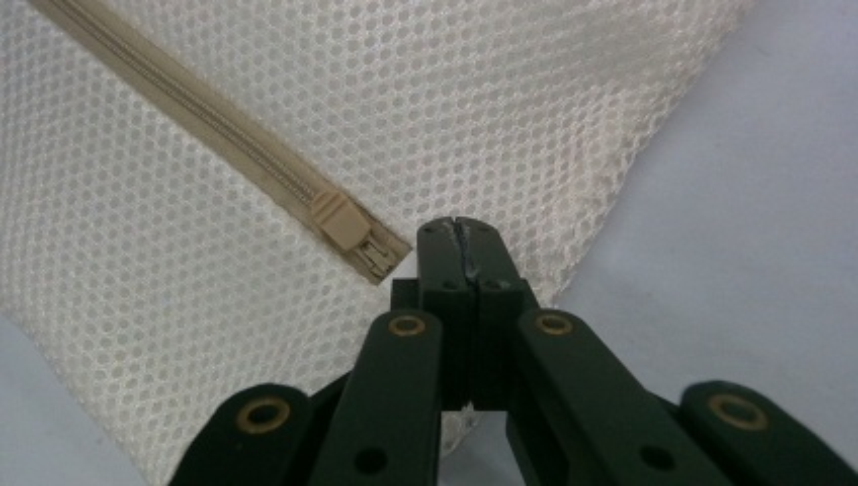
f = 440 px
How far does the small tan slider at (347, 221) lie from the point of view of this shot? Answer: Maybe 103 millimeters.
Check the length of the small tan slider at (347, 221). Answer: I'd put the small tan slider at (347, 221) at 15 millimeters.
